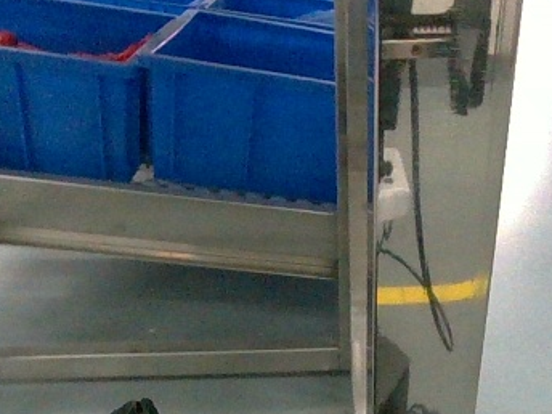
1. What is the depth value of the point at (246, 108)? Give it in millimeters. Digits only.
863
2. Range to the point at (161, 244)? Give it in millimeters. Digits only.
900
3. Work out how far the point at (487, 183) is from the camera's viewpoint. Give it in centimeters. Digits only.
18.9
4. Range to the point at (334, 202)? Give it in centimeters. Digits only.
91.9
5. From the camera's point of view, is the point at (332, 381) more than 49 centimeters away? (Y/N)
Y
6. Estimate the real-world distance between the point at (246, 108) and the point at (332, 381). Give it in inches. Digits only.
16.5
